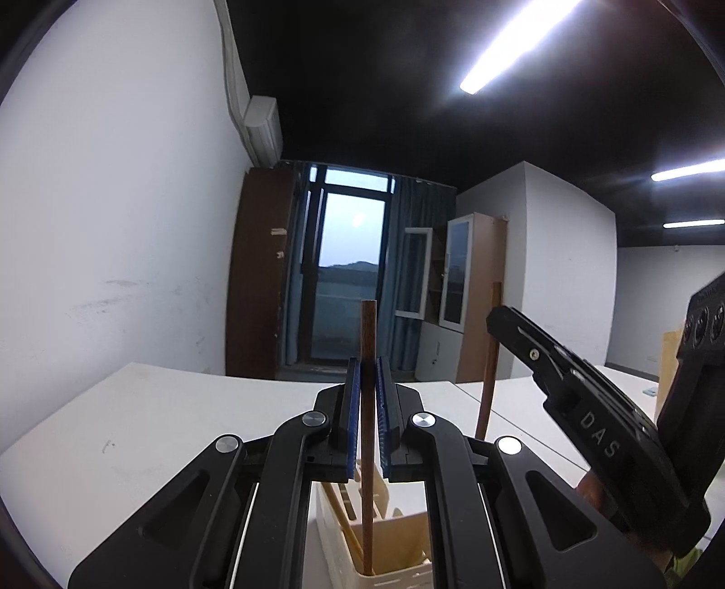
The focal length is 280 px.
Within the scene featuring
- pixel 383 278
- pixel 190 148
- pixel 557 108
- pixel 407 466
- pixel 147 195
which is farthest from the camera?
pixel 383 278

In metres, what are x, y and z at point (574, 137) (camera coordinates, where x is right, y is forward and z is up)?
(1.675, 1.485, 1.312)

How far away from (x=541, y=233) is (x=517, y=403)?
174.9cm

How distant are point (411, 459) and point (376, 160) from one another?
2999 millimetres

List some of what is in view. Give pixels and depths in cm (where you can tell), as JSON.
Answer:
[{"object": "cream holder", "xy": [390, 576]}, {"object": "brown chopstick", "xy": [368, 408], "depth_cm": 12.0}]

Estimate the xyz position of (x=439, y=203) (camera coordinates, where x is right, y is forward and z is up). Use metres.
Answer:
(0.822, 2.975, 1.096)

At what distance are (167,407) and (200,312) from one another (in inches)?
42.13

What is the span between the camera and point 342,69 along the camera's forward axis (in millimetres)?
1364

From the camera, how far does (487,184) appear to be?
7.834ft

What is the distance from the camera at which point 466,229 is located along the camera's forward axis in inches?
84.78

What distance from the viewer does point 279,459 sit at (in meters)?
0.07

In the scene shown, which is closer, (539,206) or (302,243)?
(539,206)

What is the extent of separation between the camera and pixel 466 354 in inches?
82.94

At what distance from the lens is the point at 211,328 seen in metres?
1.61

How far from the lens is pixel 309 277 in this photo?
2.95 m

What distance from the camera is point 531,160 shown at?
2019 mm

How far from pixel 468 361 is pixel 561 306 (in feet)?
3.16

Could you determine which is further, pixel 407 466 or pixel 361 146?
pixel 361 146
